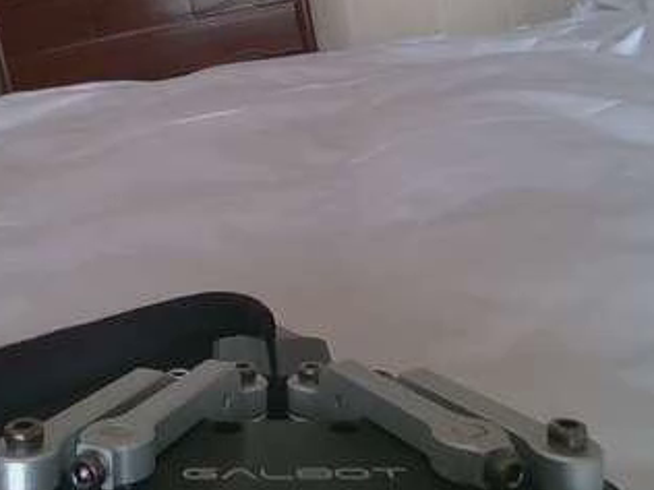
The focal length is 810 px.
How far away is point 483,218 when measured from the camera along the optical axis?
1.337 feet

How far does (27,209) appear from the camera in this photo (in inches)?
22.50

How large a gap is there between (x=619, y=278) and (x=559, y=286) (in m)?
0.022

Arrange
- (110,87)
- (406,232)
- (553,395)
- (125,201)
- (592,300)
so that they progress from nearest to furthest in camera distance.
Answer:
(553,395) → (592,300) → (406,232) → (125,201) → (110,87)

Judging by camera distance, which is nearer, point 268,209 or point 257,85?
point 268,209

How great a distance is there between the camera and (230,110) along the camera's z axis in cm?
80.2

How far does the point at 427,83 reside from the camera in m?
0.744

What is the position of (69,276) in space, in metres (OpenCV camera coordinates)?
(-0.138, 0.017, 0.428)

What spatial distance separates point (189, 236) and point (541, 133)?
224mm

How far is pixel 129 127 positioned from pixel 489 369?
0.615m

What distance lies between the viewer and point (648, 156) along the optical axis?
449 millimetres

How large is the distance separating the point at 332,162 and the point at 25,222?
21.4 centimetres

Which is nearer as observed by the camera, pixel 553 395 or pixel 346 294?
pixel 553 395

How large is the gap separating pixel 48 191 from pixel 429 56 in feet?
1.761

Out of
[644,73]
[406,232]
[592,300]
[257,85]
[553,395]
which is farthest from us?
[257,85]

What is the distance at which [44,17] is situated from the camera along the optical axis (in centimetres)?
268.2

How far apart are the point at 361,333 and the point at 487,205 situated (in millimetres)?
128

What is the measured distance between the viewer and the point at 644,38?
0.835 meters

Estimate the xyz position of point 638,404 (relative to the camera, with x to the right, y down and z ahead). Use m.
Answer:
(0.092, 0.047, 0.262)

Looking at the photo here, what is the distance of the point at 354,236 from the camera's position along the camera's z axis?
0.415 m

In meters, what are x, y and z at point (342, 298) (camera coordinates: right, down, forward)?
(0.006, 0.022, 0.355)

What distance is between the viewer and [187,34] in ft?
8.839

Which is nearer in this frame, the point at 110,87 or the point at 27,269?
the point at 27,269
